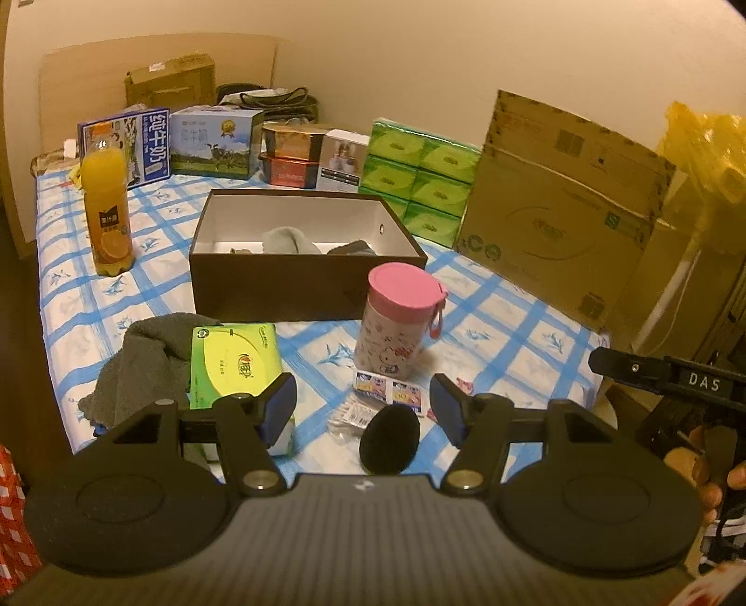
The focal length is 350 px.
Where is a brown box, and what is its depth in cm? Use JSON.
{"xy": [280, 285], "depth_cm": 47.3}
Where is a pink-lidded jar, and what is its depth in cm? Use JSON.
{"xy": [397, 322], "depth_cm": 40.2}
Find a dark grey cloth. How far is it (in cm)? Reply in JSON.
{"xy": [140, 364], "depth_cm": 34.0}
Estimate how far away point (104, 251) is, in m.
0.490
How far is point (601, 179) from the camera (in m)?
0.518
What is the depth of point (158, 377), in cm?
34.0
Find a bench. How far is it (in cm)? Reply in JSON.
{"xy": [513, 336], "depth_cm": 58.7}
